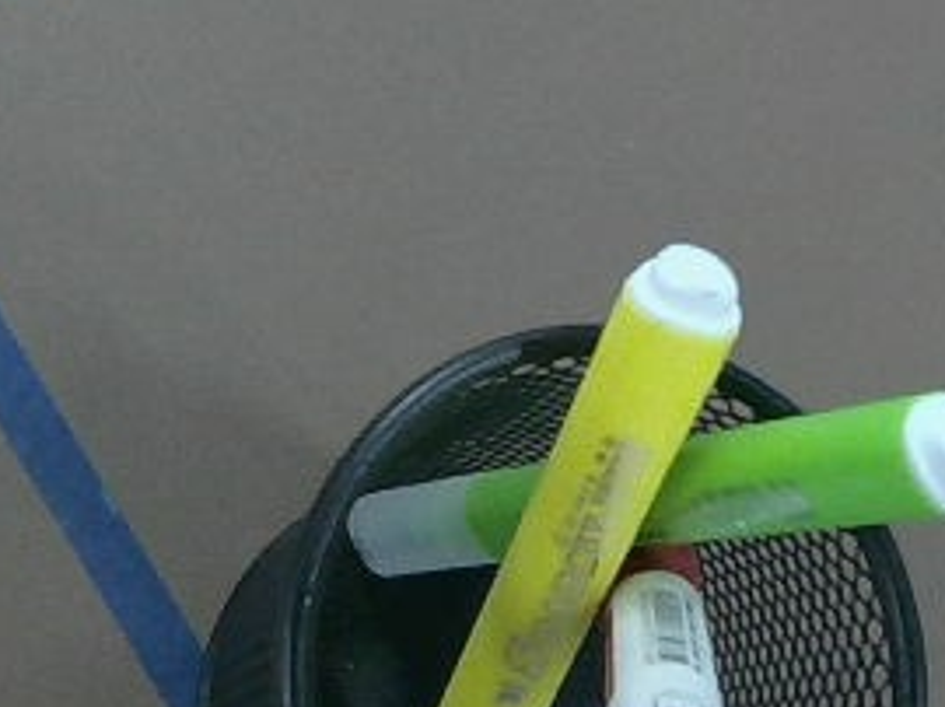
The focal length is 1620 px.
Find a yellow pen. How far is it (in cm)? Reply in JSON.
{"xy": [666, 337], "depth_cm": 18.1}
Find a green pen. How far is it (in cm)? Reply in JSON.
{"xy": [894, 460], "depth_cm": 17.5}
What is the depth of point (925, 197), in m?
0.37
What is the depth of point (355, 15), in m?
0.34
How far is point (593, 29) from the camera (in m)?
0.35
